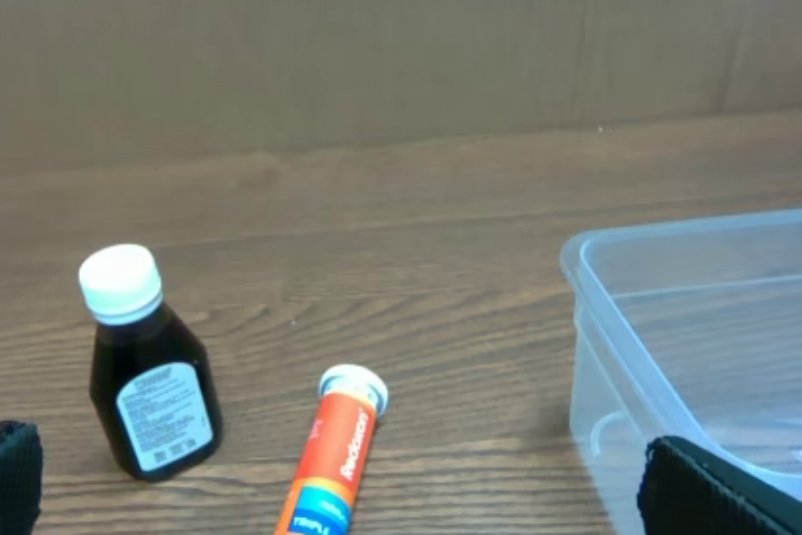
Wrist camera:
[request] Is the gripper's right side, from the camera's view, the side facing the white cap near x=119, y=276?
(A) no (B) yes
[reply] A
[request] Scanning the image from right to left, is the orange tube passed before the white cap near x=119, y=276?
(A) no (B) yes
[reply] B
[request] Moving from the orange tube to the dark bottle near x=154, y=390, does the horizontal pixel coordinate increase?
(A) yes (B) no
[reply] B
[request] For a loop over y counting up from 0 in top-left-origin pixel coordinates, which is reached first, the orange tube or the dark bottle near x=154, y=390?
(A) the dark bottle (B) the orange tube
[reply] A
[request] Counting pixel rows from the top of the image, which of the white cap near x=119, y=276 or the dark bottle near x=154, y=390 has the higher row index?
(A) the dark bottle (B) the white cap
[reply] A
